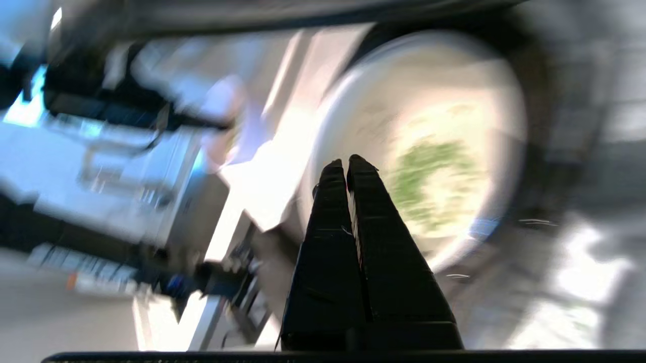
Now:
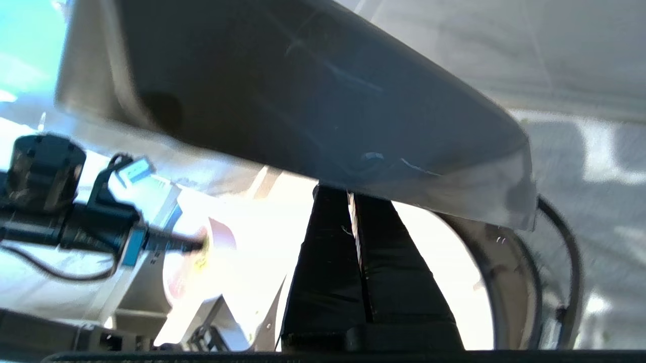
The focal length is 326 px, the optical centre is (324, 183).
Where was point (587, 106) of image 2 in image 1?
out of view
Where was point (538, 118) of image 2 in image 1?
out of view
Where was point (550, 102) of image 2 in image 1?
out of view
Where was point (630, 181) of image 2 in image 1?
out of view
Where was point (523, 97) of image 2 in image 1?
out of view
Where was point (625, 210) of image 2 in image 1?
out of view
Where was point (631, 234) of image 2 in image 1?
out of view
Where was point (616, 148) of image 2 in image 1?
out of view
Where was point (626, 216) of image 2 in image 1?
out of view
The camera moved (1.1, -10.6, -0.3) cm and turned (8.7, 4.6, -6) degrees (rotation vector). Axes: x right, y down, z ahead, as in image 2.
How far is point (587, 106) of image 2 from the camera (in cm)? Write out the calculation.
Same point in image 1: out of view, so can't triangulate
Depth ≈ 32.6 cm
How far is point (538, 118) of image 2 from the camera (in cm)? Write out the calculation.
Same point in image 1: out of view, so can't triangulate
Depth ≈ 39.2 cm
